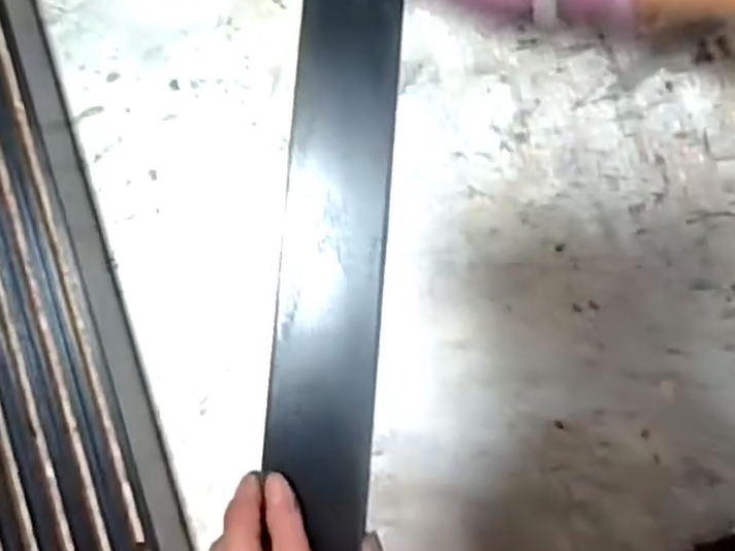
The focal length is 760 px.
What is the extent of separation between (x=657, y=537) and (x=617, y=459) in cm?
3.7

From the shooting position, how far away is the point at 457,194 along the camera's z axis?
389 mm

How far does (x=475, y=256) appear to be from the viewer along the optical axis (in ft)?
1.285

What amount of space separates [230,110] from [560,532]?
26.2 centimetres

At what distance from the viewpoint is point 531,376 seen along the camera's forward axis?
15.64 inches

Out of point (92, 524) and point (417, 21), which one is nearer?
point (92, 524)

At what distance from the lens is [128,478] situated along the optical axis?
1.112ft

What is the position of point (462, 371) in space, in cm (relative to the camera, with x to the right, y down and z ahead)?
(4.5, 4.5, 39.5)

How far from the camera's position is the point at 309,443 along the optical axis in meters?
0.377

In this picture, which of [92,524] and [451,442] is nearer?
[92,524]

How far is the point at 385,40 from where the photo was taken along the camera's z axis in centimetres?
37.6

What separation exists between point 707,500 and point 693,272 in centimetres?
10.6

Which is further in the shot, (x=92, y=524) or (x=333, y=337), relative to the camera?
(x=333, y=337)

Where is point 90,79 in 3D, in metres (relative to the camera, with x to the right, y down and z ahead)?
(-0.148, -0.104, 0.378)

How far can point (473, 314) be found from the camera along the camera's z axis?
393mm

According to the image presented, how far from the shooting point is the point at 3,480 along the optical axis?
33.4 centimetres

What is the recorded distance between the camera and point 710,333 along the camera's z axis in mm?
399

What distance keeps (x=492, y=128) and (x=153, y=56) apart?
0.596 feet

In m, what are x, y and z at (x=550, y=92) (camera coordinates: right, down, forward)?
(0.092, -0.095, 0.391)

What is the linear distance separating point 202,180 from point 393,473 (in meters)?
0.174

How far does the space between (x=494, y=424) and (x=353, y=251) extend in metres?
0.109
